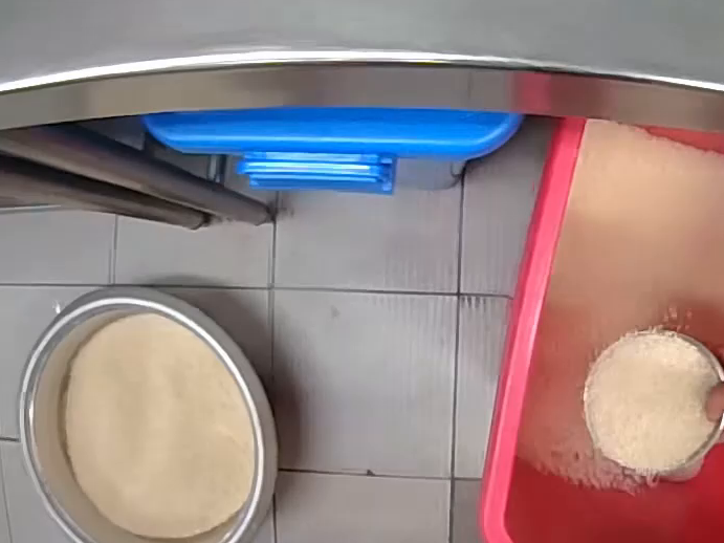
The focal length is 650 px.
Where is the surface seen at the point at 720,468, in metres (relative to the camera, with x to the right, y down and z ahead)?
(0.453, 0.249, 0.701)

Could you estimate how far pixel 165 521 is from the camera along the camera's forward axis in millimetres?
1058

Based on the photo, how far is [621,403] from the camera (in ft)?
1.616

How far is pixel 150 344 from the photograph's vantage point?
1.041 m

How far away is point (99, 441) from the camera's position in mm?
1034

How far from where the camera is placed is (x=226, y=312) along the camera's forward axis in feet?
3.568

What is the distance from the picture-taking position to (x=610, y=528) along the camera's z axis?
2.111 feet

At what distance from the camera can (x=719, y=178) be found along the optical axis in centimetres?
66.2

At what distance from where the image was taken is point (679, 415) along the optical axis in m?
0.477

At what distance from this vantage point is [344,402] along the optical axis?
105.9cm
